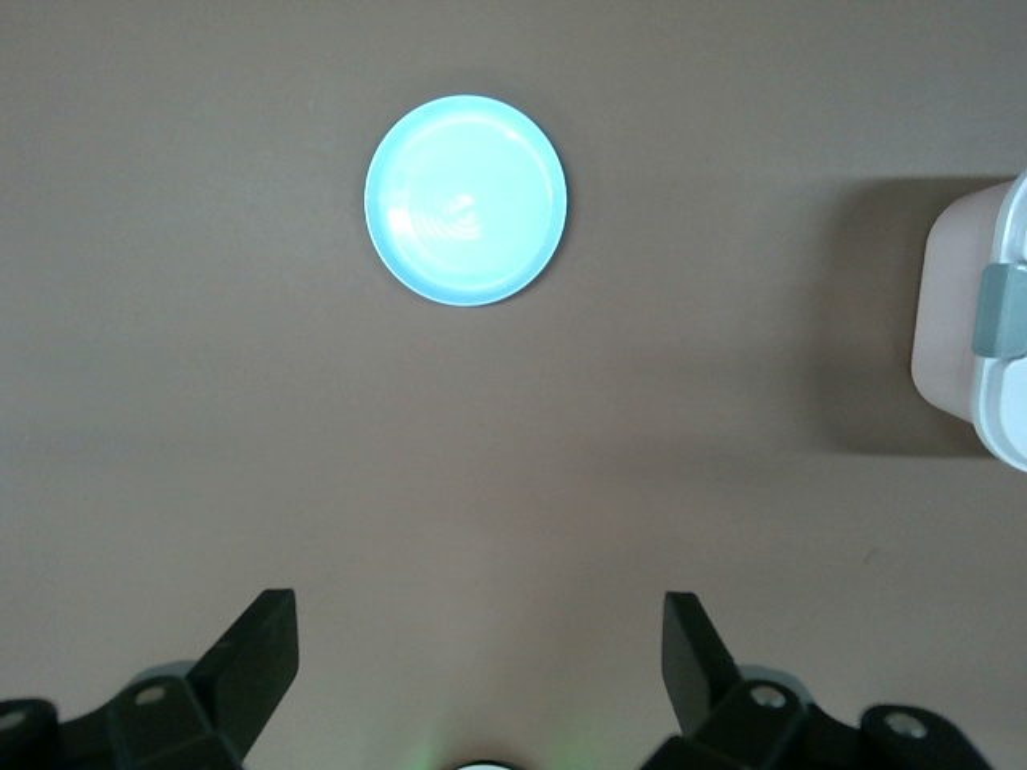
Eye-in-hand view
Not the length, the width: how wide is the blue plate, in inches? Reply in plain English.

About 7.2 in, judging by the image.

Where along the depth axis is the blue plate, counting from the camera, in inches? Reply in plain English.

Somewhere near 22.6 in.

